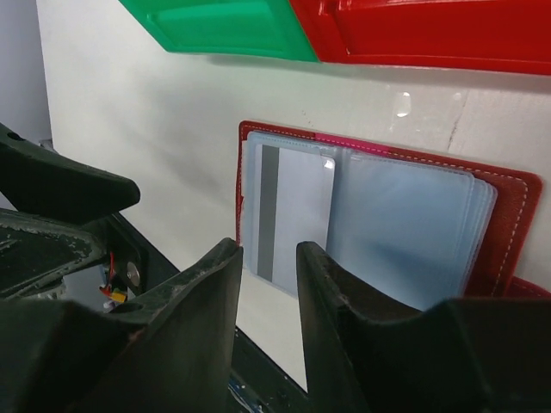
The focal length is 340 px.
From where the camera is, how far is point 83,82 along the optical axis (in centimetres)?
38.6

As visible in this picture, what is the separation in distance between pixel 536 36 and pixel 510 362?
97mm

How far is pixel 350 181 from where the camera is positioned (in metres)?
0.168

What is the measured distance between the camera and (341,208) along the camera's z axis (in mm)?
173

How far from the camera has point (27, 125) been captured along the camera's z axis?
0.571 meters

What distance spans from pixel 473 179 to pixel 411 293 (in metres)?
0.060

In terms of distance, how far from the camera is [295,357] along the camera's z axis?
0.769 ft

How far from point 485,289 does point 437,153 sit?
0.060 meters

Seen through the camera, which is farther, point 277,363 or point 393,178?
point 277,363

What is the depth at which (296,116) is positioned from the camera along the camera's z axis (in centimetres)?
18.8

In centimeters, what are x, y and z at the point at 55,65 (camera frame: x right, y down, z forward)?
(-29.3, -19.4, 44.0)

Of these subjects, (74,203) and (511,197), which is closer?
(511,197)

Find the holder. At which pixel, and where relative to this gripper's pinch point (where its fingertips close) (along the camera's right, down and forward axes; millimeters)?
(516, 202), offset (94, -21, -25)

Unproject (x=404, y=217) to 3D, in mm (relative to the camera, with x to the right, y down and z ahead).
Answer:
(60, 4, 152)

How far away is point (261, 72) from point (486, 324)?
0.637 ft

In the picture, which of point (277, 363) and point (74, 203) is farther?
point (277, 363)

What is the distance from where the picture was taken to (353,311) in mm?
68

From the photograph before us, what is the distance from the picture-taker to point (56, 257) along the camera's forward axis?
5.93 inches
